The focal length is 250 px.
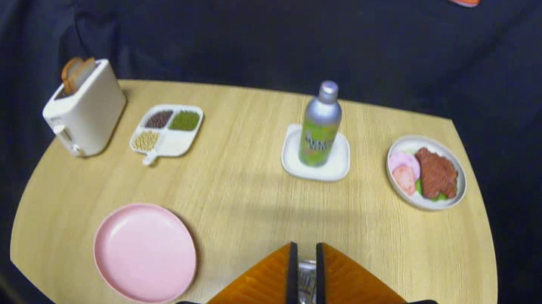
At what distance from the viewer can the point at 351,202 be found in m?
0.42

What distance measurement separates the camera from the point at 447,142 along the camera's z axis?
498 millimetres

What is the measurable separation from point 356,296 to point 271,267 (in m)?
0.05

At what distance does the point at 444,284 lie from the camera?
0.29 meters

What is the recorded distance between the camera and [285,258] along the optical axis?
0.12 meters

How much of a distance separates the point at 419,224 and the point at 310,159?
25.0 centimetres

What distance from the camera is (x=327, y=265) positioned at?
111 mm

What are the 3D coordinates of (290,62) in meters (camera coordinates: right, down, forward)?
(0.047, -0.282, 0.636)

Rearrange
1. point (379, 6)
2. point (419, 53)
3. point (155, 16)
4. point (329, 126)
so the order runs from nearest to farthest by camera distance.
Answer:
point (329, 126), point (379, 6), point (419, 53), point (155, 16)

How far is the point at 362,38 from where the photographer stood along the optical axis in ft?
1.67

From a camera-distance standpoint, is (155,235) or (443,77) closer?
(155,235)

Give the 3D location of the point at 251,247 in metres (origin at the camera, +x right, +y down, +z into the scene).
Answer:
(-0.036, 0.178, 0.375)

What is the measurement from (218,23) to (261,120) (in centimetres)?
34.2

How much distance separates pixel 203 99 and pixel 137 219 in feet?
1.25

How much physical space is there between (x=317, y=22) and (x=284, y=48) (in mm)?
126

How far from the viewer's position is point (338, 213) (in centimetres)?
40.7

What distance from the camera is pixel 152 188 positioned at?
0.45 meters

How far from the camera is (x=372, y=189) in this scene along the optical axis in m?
0.43

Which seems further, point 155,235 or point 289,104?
point 289,104

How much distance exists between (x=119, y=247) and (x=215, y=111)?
1.362 feet

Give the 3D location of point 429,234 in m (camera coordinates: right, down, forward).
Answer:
(0.282, 0.177, 0.360)

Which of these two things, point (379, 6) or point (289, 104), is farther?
point (289, 104)

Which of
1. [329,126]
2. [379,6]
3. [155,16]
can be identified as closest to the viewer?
[329,126]
